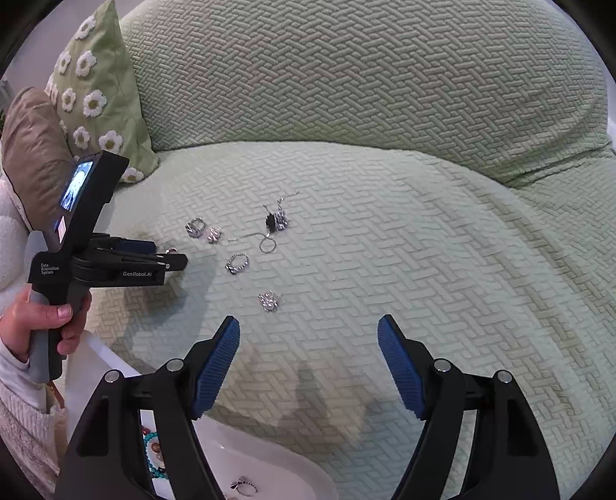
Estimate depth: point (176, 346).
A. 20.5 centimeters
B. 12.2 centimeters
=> A
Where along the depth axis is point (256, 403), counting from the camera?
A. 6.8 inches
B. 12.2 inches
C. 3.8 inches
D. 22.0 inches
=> A
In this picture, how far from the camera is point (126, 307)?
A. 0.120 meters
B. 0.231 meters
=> B
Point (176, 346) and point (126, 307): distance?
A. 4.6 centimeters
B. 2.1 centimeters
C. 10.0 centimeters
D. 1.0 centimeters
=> C
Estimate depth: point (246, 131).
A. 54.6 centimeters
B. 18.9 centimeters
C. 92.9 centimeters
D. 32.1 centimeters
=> D
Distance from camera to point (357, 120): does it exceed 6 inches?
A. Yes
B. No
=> A
